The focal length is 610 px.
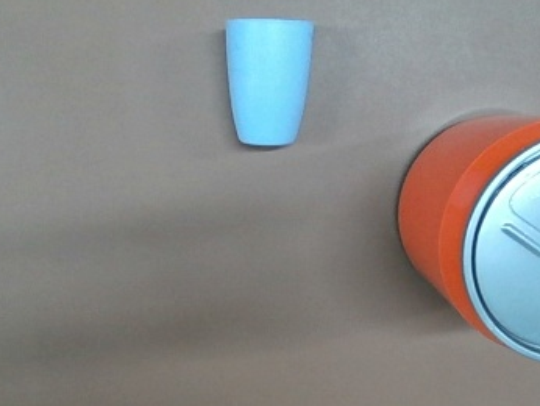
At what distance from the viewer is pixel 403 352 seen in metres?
0.630

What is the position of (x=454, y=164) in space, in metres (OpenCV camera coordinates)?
(0.143, -0.029, 0.472)

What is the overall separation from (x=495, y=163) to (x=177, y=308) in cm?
36.0

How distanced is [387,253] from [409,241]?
0.222 feet

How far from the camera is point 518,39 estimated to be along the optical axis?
1.904 ft

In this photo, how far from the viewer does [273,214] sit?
2.016ft

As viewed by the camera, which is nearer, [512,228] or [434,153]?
[512,228]

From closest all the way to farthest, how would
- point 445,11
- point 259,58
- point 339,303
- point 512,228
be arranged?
1. point 512,228
2. point 259,58
3. point 445,11
4. point 339,303

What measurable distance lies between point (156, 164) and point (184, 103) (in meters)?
0.066

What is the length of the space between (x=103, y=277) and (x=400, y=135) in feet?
1.098

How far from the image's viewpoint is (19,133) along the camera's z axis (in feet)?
2.000

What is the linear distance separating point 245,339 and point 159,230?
0.146m

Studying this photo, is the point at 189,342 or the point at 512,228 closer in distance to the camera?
the point at 512,228

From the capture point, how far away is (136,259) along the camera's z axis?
62.6cm

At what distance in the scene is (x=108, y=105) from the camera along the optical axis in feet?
1.981

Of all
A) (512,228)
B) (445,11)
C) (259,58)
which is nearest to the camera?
(512,228)

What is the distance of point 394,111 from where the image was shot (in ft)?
1.956

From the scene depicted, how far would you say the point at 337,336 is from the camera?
0.630m

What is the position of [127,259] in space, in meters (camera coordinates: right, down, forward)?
(-0.148, 0.060, 0.626)

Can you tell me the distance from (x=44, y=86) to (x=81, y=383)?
12.32 inches

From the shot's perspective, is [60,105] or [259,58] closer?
[259,58]

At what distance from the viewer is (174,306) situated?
631 millimetres

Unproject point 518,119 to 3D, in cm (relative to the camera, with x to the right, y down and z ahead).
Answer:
(19.6, -6.5, 48.0)
